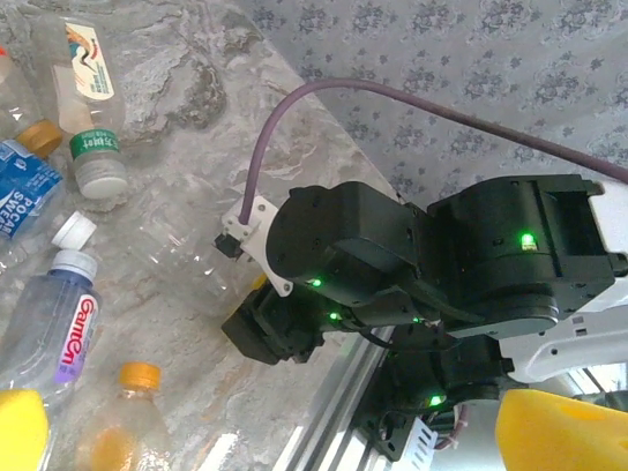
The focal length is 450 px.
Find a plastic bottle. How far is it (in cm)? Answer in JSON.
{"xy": [124, 457], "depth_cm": 29.3}
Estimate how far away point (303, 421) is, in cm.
44.4
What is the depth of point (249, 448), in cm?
40.3
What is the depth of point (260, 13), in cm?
71.5
